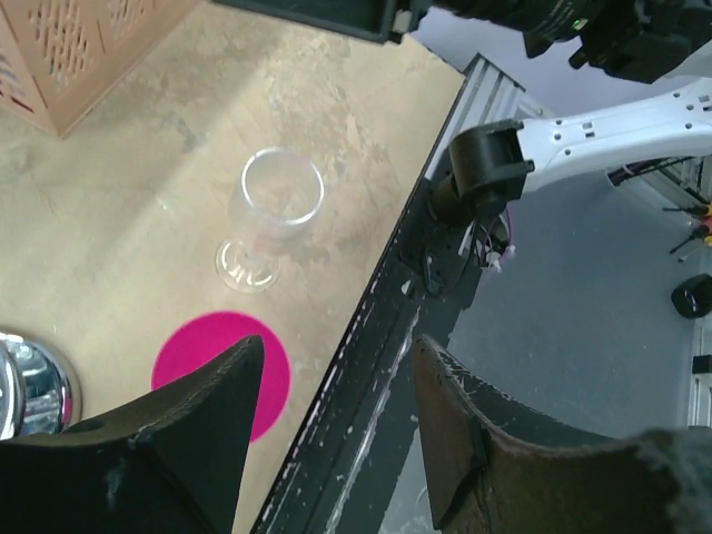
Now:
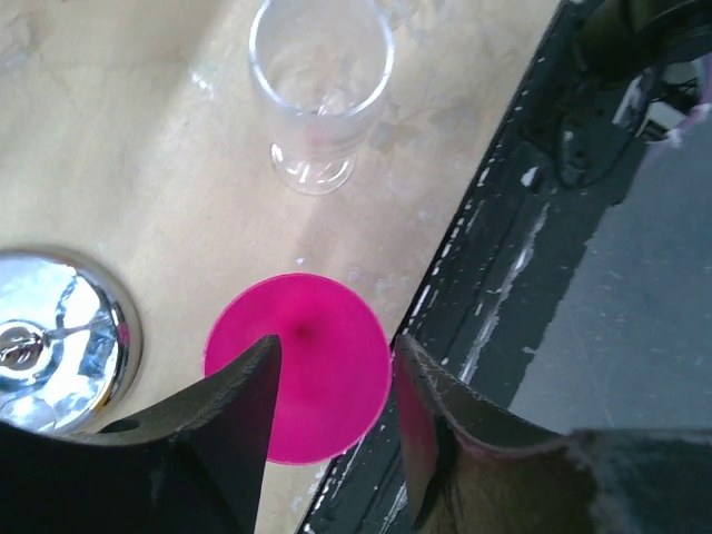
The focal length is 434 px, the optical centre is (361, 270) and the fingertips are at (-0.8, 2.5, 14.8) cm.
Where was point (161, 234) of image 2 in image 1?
[114, 318]
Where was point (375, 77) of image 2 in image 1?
[309, 204]
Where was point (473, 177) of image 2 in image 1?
[366, 286]
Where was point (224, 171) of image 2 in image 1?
[175, 272]
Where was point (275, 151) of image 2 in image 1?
[219, 259]
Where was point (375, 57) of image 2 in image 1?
[312, 192]
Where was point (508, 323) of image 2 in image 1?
[398, 396]
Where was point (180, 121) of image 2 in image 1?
[143, 232]
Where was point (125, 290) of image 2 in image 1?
[72, 366]
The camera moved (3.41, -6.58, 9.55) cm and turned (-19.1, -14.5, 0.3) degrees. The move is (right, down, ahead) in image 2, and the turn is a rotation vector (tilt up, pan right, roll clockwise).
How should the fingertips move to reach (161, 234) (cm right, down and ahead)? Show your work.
Match in image 1: (114, 318)
Lens distortion: small
Without the rotation = (114, 318) rotated by (19.1, 14.5, -0.3) degrees = (241, 174)
Parallax in x = 241 - 161 = 80 px
Pixels from centre = 241 - 361 = -120 px
Depth = (focal length * move right - pixels from centre * move ahead) / parallax = (434 * 3.41 - (-120) * 9.55) / 80 = (1479.94 - (-1146)) / 80 = 2625.94 / 80 = 32.8 cm
Right of the camera ~ -15.3 cm
Down from the camera ~ -2.8 cm
Offset = (right, down, depth) - fingertips = (-15.3, -2.8, 32.8) - (-0.8, 2.5, 14.8) = (-14.5, -5.3, 18.0) cm
Is that point where the fingertips would close? no
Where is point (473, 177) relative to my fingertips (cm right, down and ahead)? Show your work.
Match in image 1: (366, 286)
Lens distortion: small
Without the rotation = (366, 286) rotated by (19.1, 14.5, -0.3) degrees = (482, 134)
Parallax in y = 134 - 177 = -43 px
Pixels from centre = 134 - 270 = -136 px
Depth = (focal length * move down - pixels from centre * move ahead) / parallax = (434 * (-6.58) - (-136) * 9.55) / (-43) = (-2855.72 - (-1298.8)) / (-43) = -1556.92 / (-43) = 36.2 cm
Right of the camera = (x - centre x) * depth / focal length = (473 - 361) * 36.2 / 434 = 9.3 cm
Down from the camera = (y - centre y) * depth / focal length = (177 - 270) * 36.2 / 434 = -7.8 cm
Offset = (right, down, depth) - fingertips = (9.3, -7.8, 36.2) - (-0.8, 2.5, 14.8) = (10.1, -10.3, 21.4) cm
Is that point where the fingertips would close? no
